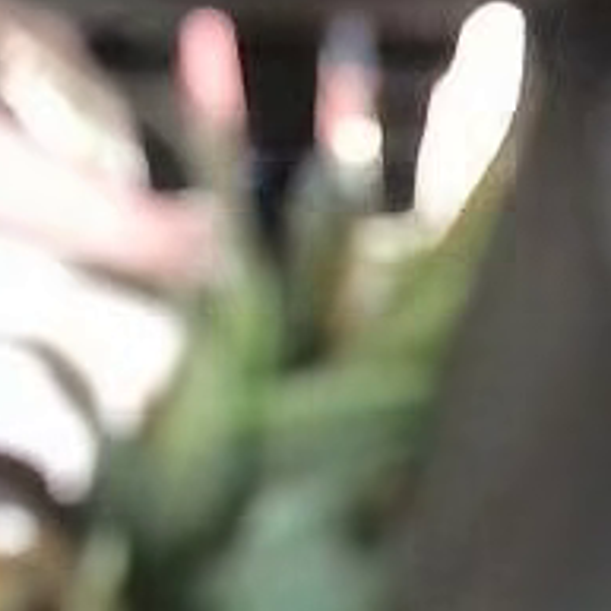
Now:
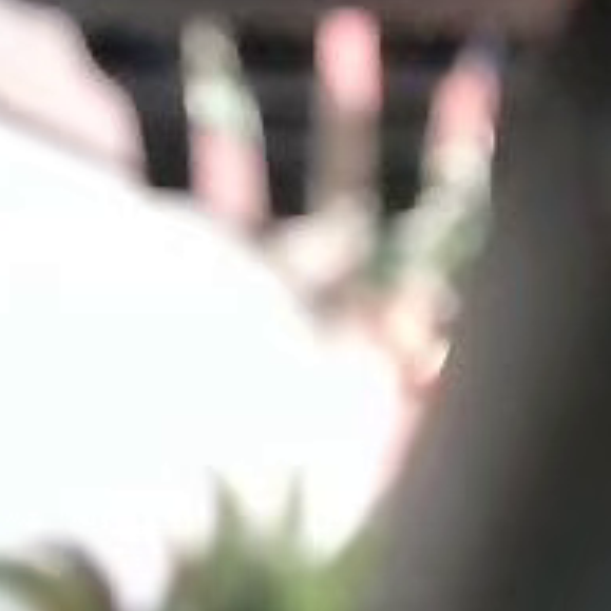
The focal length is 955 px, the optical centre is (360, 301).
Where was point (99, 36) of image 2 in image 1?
on the gripper
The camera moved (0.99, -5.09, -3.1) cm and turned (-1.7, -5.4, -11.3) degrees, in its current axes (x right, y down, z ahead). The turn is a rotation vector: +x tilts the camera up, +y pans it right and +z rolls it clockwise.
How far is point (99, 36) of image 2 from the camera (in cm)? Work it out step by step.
In image 1: it moves with the camera, so can't triangulate
Estimated depth: about 9.9 cm
